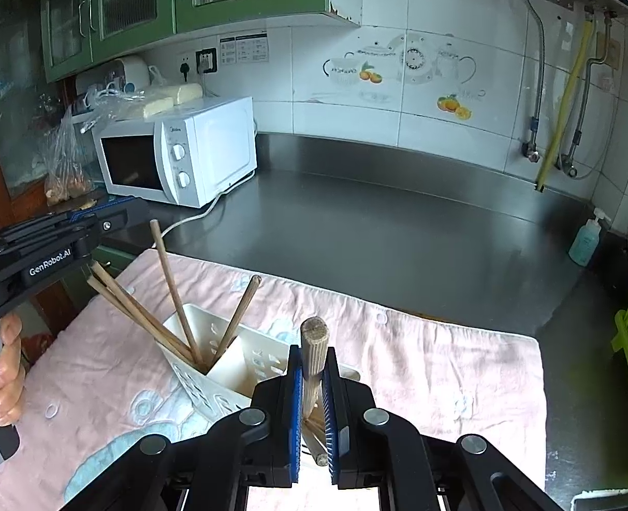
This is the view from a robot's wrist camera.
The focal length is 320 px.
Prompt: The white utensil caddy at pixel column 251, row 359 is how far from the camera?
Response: From the viewpoint of this photo, the white utensil caddy at pixel column 251, row 359 is 0.309 meters away.

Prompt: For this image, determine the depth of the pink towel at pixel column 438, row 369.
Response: As far as I can tell, the pink towel at pixel column 438, row 369 is 0.406 meters from the camera.

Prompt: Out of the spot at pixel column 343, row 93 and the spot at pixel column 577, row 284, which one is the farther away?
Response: Of the spot at pixel column 343, row 93 and the spot at pixel column 577, row 284, the one sitting further away is the spot at pixel column 343, row 93.

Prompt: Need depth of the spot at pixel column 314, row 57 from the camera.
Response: The camera sees the spot at pixel column 314, row 57 at a depth of 0.801 meters.

